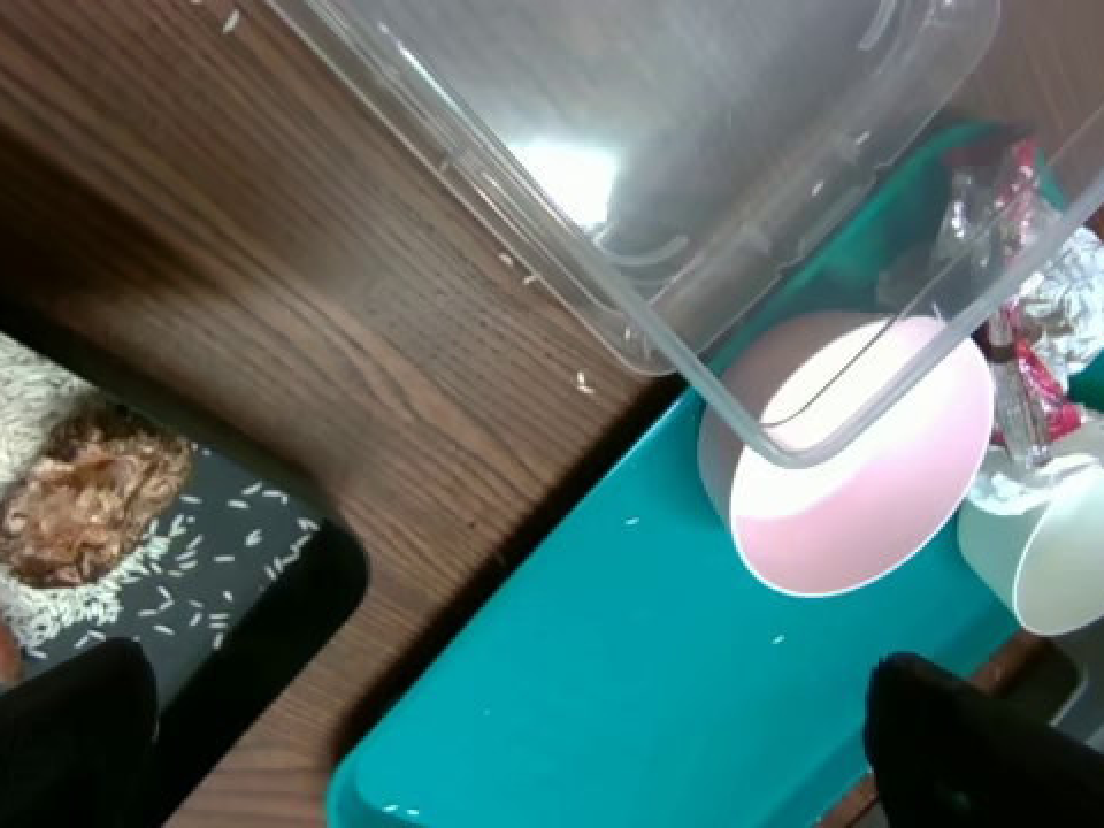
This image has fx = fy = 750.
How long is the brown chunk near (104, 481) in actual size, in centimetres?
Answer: about 6 centimetres
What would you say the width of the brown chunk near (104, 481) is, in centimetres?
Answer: about 4 centimetres
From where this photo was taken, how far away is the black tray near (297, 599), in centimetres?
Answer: about 27 centimetres
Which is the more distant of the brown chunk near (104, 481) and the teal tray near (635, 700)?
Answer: the teal tray
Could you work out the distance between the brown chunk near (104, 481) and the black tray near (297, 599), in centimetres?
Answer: about 8 centimetres
